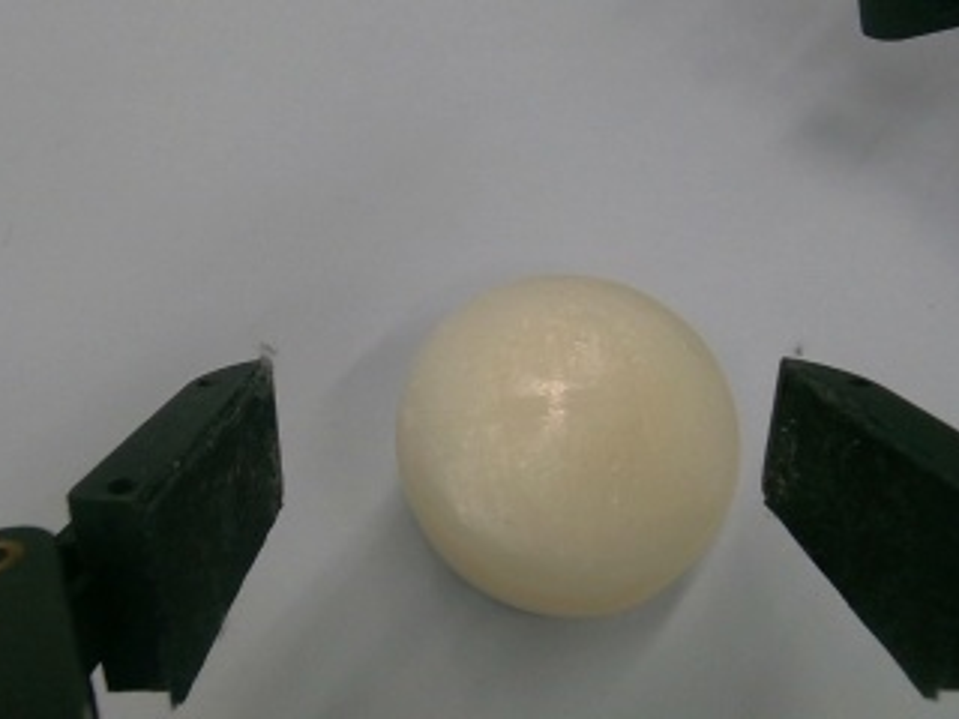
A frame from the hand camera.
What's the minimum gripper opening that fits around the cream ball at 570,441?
6.4 cm
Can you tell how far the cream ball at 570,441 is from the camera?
11.6 cm
